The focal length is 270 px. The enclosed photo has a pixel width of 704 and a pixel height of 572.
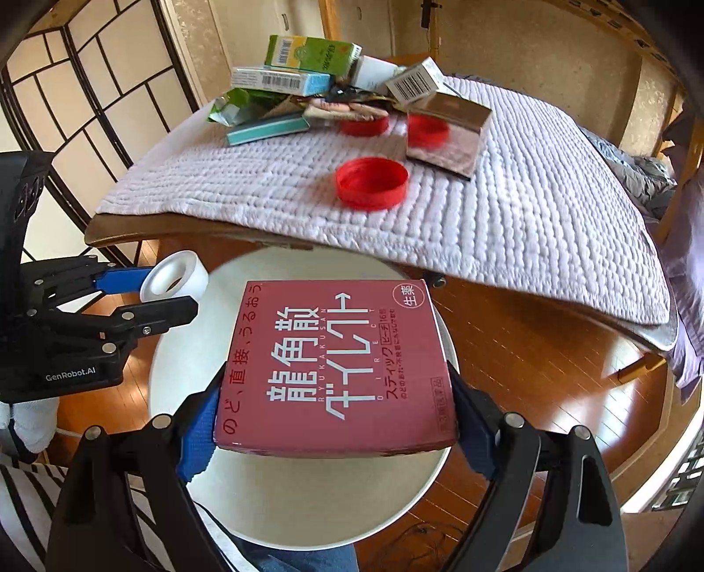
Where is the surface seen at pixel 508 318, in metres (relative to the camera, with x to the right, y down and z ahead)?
(0.699, 0.090, 0.954)

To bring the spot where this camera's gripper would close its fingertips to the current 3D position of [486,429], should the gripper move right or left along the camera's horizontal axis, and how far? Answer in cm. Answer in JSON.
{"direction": "right", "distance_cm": 4.3}

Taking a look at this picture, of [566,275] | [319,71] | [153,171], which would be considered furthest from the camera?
[153,171]

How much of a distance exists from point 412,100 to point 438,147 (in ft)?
0.234

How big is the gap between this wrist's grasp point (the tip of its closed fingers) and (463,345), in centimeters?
94.9

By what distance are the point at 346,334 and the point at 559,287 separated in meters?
0.128

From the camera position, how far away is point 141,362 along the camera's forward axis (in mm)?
1093

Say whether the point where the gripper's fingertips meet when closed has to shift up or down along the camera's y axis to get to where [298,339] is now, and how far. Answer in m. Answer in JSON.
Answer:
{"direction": "up", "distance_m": 0.020}

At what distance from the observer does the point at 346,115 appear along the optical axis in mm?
200

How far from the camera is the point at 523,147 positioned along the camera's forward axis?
195 mm

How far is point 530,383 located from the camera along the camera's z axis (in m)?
0.814

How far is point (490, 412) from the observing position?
72 mm

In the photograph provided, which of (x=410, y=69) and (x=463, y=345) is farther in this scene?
(x=463, y=345)

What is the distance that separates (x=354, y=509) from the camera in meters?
0.164

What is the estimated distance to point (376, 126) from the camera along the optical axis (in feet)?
0.683

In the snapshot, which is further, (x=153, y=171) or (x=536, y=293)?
(x=153, y=171)

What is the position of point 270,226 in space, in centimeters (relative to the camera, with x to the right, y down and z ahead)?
(-4.4, -4.5, 16.9)

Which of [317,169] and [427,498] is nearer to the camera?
[317,169]

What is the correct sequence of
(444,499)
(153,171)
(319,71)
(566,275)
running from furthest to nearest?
1. (444,499)
2. (153,171)
3. (319,71)
4. (566,275)

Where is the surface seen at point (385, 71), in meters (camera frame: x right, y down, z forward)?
(0.045, -0.218, 0.192)

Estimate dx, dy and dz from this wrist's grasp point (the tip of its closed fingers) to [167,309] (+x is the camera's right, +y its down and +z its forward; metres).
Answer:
(-0.100, -0.029, 0.006)

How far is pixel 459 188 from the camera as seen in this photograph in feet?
0.548

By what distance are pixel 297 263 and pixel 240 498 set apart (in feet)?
0.796

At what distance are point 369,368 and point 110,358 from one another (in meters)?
0.116

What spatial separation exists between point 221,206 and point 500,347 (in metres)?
1.051

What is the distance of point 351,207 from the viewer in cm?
16.4

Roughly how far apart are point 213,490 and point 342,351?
0.711 feet
